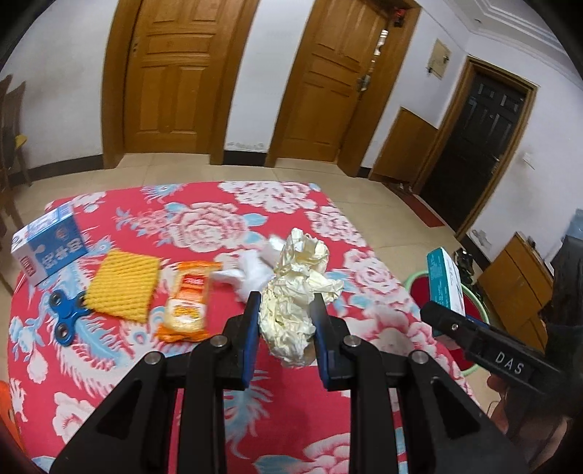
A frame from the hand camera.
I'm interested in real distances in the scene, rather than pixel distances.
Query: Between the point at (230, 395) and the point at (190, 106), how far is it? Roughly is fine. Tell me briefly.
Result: Around 1.9m, point to point.
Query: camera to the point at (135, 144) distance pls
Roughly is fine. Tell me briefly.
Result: Roughly 1.4m.
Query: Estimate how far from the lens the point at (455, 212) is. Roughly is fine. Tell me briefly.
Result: Depth: 2.1m.
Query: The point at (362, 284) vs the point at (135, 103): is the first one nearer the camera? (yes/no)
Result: Yes
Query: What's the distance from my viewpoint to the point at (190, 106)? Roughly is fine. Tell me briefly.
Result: About 1.4m from the camera.
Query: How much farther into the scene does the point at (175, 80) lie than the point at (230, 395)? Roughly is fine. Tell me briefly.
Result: Around 1.0m deeper.
